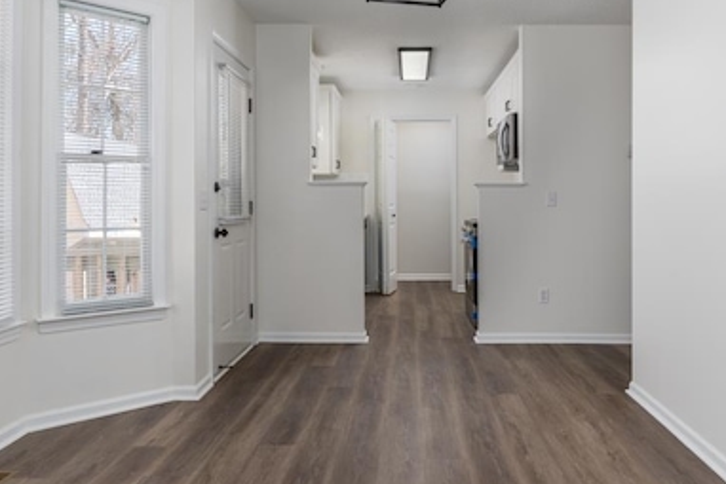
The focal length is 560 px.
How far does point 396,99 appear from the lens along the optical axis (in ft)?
21.7

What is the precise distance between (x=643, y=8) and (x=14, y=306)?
3535mm

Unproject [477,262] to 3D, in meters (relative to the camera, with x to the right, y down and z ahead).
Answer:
(0.94, 0.16, 4.41)

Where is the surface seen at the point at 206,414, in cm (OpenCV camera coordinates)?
(-80, 89, 303)

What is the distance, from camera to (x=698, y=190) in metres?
2.33

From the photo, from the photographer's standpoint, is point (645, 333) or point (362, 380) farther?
point (362, 380)

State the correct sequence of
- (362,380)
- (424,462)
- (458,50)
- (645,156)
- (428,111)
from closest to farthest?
(424,462)
(645,156)
(362,380)
(458,50)
(428,111)

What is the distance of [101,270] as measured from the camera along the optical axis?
3040mm

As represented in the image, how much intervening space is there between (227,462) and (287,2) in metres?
2.94

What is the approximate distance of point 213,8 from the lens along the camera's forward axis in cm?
343

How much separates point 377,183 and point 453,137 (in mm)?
1076

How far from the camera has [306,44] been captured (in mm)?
4325

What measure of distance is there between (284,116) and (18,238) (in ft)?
6.99

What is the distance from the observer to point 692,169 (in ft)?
7.81

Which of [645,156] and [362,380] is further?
[362,380]

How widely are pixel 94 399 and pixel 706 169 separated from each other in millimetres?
3153

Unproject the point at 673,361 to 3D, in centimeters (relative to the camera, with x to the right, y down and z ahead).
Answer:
(151, 58, 261)

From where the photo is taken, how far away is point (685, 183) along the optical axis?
246cm

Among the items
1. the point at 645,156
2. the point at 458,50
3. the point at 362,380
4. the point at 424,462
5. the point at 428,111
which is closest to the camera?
the point at 424,462

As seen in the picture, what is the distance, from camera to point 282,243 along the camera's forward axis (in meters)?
4.45

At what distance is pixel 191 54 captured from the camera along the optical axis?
3.15 meters

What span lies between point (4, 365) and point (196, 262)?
38.8 inches

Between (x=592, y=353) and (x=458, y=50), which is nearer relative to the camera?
(x=592, y=353)
